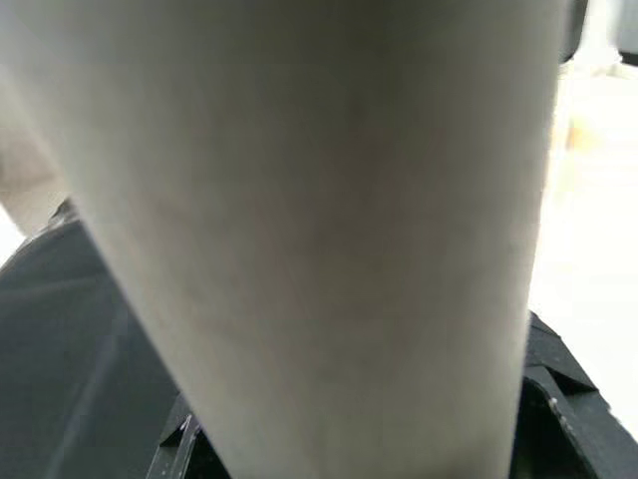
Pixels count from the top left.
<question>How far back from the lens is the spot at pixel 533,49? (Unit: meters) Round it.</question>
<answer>0.04 m</answer>
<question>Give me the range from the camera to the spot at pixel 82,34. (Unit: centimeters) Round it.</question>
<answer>4 cm</answer>
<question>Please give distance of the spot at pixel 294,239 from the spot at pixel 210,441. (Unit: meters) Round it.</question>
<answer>0.04 m</answer>
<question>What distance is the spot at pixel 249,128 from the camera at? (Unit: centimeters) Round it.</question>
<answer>4 cm</answer>
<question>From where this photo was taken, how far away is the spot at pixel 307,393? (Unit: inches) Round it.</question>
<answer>2 in</answer>
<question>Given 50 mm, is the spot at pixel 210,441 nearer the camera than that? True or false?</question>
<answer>false</answer>
